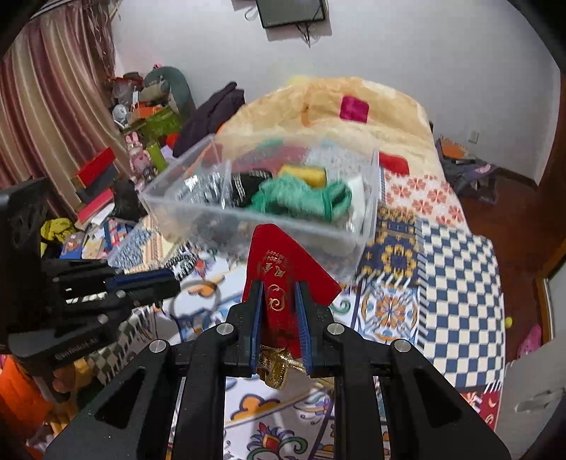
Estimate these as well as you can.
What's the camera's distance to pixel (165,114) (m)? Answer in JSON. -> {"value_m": 1.338}
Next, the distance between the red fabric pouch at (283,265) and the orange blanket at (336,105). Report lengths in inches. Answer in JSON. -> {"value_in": 24.2}
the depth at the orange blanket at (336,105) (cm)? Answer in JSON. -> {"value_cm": 55.3}
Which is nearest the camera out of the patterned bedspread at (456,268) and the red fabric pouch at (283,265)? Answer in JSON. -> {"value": "red fabric pouch"}
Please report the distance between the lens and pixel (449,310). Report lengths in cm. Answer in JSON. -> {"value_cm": 16.0}
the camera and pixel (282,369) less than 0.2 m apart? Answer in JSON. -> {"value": true}
